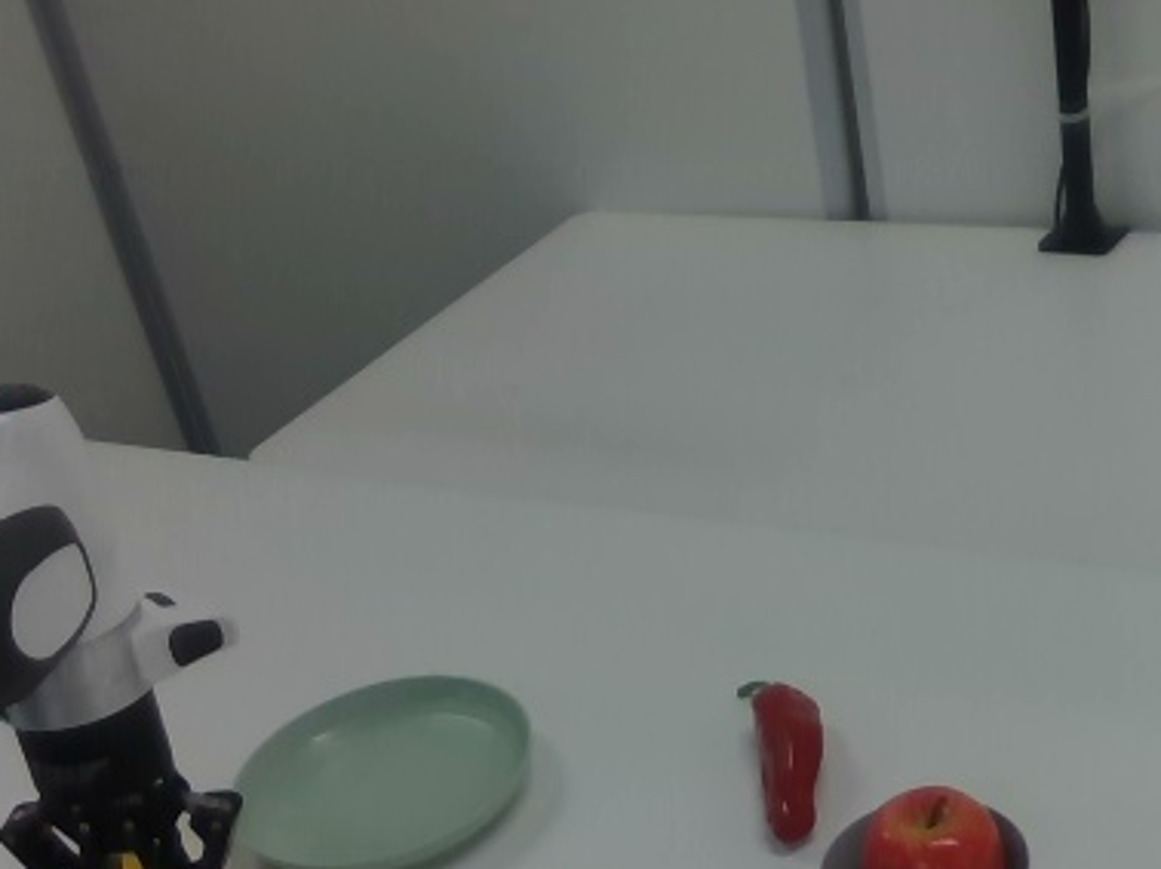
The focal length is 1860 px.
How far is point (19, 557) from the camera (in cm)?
89.9
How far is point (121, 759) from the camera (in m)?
1.034
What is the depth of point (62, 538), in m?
0.929
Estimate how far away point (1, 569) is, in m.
0.887
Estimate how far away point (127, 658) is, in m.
1.014
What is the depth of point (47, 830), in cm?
108.7
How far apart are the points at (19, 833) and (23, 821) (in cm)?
0.8
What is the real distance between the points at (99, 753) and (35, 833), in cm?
10.2
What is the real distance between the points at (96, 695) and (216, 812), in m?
0.107
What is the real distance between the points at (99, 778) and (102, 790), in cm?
0.8
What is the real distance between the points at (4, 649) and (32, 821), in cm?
23.1
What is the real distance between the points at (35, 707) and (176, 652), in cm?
8.0
